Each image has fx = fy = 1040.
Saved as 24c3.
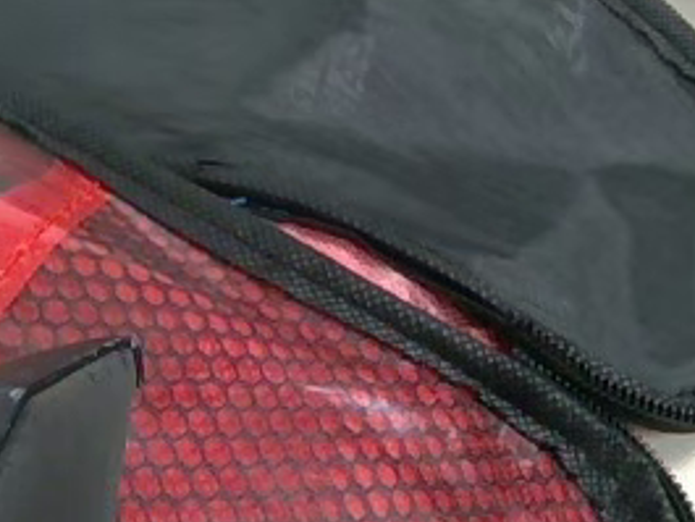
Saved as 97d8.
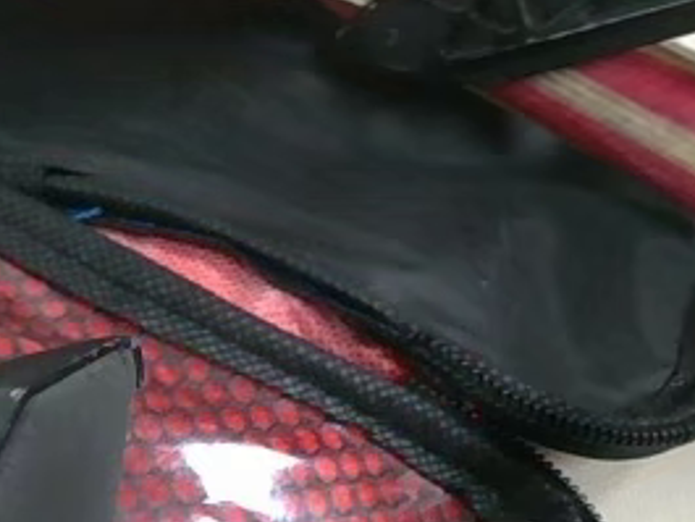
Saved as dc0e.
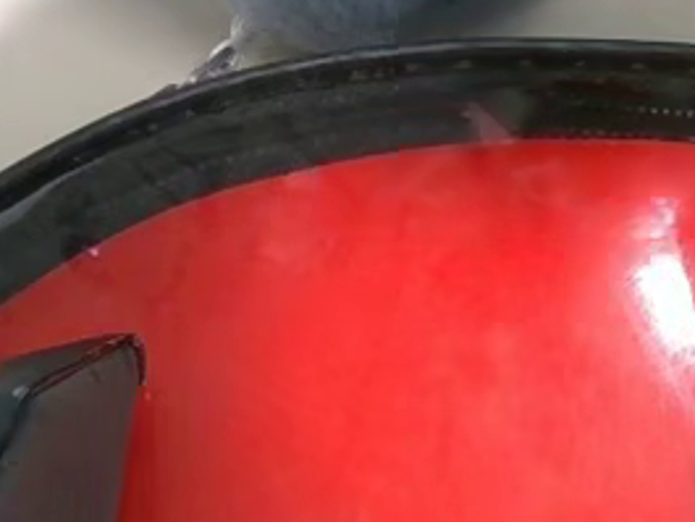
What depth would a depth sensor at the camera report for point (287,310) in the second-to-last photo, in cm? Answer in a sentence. The camera is 15.8 cm from point (287,310) in the second-to-last photo.
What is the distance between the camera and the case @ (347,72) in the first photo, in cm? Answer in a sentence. Its depth is about 24.4 cm.
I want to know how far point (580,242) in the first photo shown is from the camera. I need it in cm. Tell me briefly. Somewhere near 22.6 cm.
